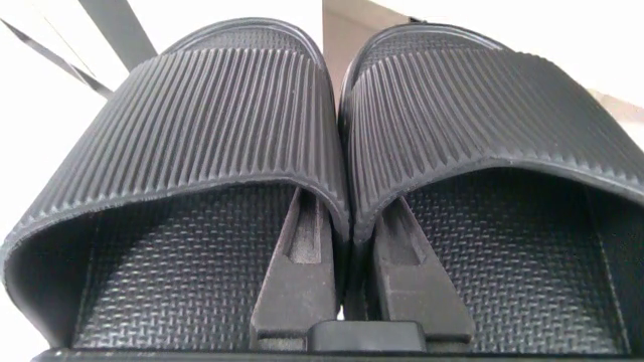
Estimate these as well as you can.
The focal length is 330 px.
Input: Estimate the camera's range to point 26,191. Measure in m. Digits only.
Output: 1.027
